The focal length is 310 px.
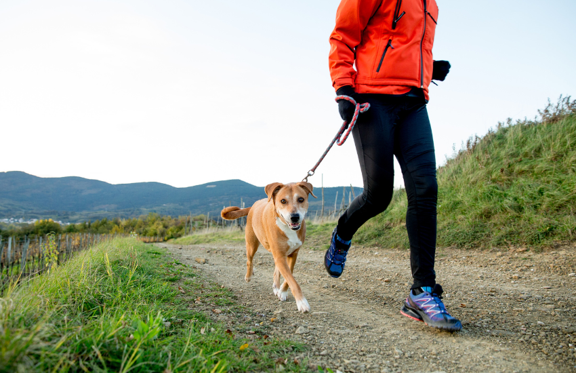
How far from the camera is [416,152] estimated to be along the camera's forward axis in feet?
7.61

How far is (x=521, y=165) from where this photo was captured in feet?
21.8

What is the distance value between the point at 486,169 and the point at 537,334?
6.17 meters

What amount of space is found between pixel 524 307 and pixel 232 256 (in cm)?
589

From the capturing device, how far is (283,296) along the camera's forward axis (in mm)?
3150

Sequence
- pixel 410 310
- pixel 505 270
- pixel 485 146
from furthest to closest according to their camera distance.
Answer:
pixel 485 146 > pixel 505 270 > pixel 410 310

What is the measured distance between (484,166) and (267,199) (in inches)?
234

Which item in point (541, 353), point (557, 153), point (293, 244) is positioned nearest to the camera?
point (541, 353)

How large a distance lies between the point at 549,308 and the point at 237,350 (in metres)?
2.56

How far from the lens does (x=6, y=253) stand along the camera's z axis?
38.2ft

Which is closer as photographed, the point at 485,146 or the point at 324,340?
the point at 324,340

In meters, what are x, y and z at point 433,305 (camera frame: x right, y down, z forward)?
(0.98, 0.80, 2.11)

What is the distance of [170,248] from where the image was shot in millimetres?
10625

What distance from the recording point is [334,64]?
8.07ft

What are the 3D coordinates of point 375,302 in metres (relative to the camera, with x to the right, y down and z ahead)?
(0.83, 1.10, 2.96)

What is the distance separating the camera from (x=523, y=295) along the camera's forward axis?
296cm

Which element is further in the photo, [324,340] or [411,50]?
[411,50]

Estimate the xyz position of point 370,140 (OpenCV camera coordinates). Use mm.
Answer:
(628, -354, 2377)

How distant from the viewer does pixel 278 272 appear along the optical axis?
3.56m

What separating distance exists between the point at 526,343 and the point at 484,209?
4.85 m

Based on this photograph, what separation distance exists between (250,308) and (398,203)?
7.13m

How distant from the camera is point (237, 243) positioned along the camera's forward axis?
11734 mm

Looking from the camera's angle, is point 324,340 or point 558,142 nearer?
point 324,340
